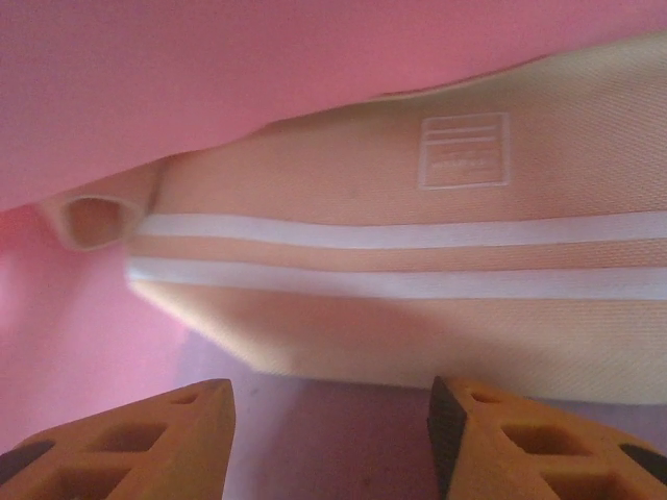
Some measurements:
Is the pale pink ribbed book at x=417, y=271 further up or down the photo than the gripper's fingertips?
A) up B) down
A
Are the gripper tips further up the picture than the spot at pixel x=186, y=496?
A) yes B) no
A
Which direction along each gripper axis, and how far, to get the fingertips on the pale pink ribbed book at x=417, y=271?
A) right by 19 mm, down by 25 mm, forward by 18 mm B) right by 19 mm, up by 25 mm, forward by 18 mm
B
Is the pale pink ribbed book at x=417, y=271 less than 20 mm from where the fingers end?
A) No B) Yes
A
